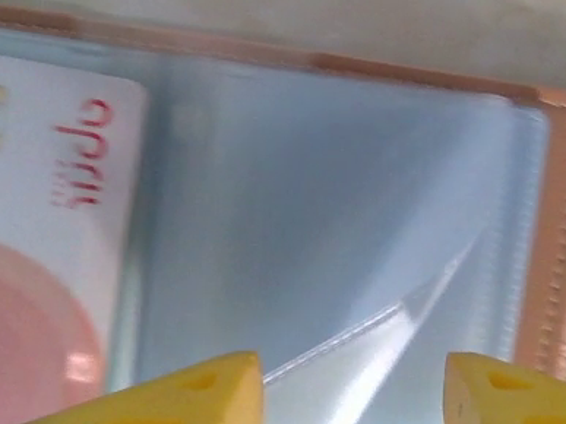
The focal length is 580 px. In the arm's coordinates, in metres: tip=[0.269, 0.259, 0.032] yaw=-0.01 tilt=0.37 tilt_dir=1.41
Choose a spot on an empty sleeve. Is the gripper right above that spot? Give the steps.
Empty sleeve: pixel (322, 202)
Spot straight below the gripper: (348, 340)
Offset right in the picture ~ -0.004 m
Offset up in the picture ~ 0.027 m
Picture right, in the arm's axes = (cos(yaw), sin(yaw)) = (cos(-0.01), sin(-0.01)) = (1.000, -0.010)
Picture up, in the arm's axes = (-sin(yaw), cos(yaw)) = (0.010, 1.000)
Move = offset right * picture right + offset up * picture up = -0.004 * (1.000, -0.010) + 0.027 * (0.010, 1.000) = (-0.004, 0.027) m
New position = tip + move = (0.269, 0.259) + (-0.004, 0.027) = (0.265, 0.286) m
Distance to move = sqrt((-0.004)**2 + 0.027**2) = 0.027 m
Lined up (within 0.02 m)? 0.027 >= 0.02, so no
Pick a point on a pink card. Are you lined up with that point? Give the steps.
Pink card: pixel (0, 231)
Spot straight below the gripper: (348, 340)
Offset right in the picture ~ -0.060 m
Offset up in the picture ~ 0.022 m
Picture right, in the arm's axes = (cos(yaw), sin(yaw)) = (cos(-0.01), sin(-0.01)) = (1.000, -0.010)
Picture up, in the arm's axes = (-sin(yaw), cos(yaw)) = (0.010, 1.000)
Move = offset right * picture right + offset up * picture up = -0.060 * (1.000, -0.010) + 0.022 * (0.010, 1.000) = (-0.060, 0.023) m
New position = tip + move = (0.269, 0.259) + (-0.060, 0.023) = (0.209, 0.282) m
Distance to move = sqrt((-0.060)**2 + 0.023**2) = 0.064 m
Lined up (within 0.02 m)? 0.064 >= 0.02, so no
